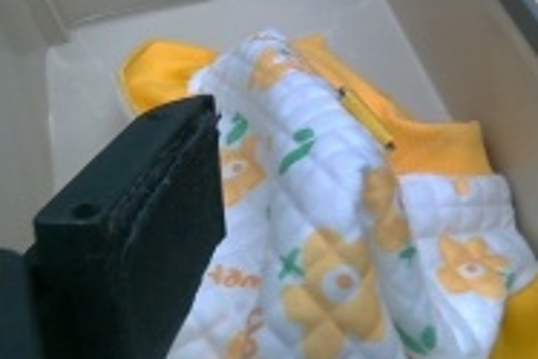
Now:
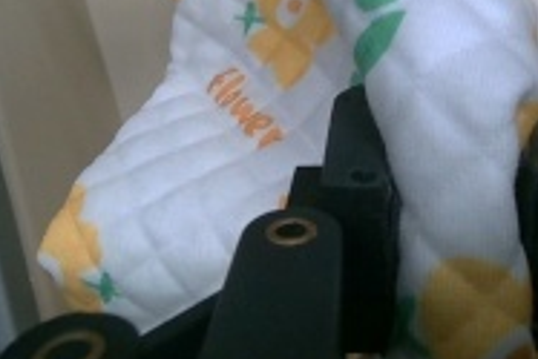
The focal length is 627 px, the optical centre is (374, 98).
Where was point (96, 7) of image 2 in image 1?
[56, 124]
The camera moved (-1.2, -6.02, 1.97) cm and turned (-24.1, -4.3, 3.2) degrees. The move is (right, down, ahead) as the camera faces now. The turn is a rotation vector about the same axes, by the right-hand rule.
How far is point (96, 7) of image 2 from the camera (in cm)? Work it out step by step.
In image 1: (56, 124)
Lens distortion: small
Without the rotation = (56, 124) rotated by (24.1, 4.3, -3.2) degrees = (89, -130)
Disparity in y = -130 - 7 = -137 px
Pixels from centre = -130 - 98 = -228 px
Depth = (focal length * move down - pixels from centre * move ahead) / disparity = (627 * (-6.02) - (-228) * 1.97) / (-137) = (-3774.54 - (-449.16)) / (-137) = -3325.38 / (-137) = 24.3 cm
